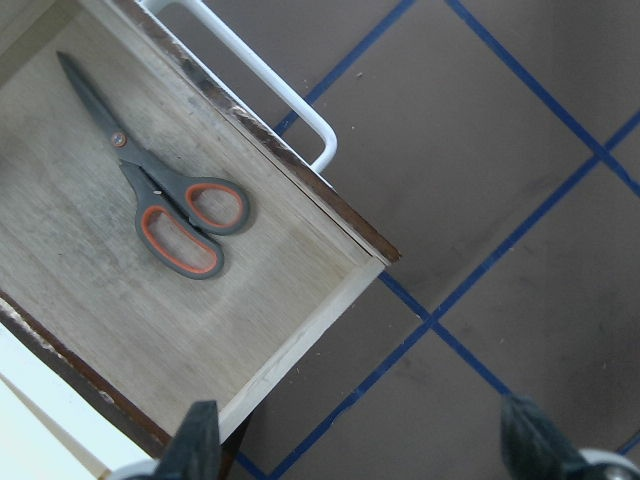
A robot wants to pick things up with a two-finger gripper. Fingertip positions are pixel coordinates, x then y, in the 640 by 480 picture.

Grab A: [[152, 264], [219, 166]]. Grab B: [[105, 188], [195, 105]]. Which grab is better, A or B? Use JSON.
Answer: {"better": "A", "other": "off_balance"}

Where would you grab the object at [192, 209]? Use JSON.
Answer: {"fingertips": [[139, 250], [228, 166]]}

